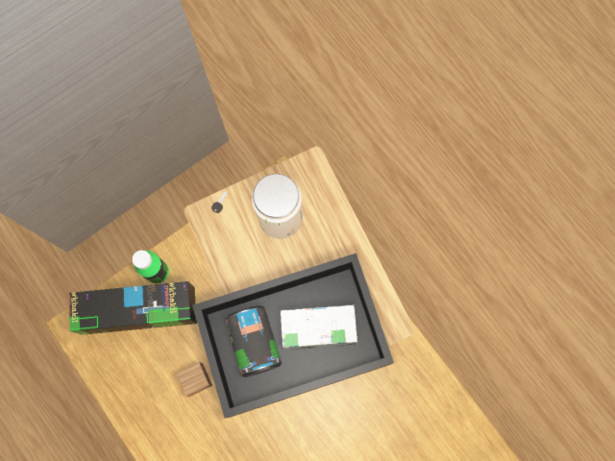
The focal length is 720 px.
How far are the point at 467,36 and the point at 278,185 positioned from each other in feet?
4.01

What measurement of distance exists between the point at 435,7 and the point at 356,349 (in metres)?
1.32

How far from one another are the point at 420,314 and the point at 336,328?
0.81 metres

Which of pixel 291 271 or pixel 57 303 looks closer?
pixel 291 271

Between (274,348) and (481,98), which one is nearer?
(274,348)

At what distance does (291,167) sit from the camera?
138.9 cm

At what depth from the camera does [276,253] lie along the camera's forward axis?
4.432 feet

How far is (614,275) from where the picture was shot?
2.02 metres

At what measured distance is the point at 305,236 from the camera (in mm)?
1357

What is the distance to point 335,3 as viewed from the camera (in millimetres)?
2226

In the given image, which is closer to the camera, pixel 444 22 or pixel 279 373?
pixel 279 373

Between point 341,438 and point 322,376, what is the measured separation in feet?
0.37

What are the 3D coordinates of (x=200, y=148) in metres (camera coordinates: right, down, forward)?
(-0.302, -0.232, 2.042)

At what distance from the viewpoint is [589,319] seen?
1.99 metres

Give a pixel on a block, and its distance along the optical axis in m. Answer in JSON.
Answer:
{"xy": [194, 379], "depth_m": 1.257}

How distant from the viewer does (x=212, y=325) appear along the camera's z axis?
1.32 m

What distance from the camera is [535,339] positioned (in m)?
1.98

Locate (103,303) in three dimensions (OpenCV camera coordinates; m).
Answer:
(-0.357, 0.128, 1.265)

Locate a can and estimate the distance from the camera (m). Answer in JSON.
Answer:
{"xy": [253, 341], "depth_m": 1.237}
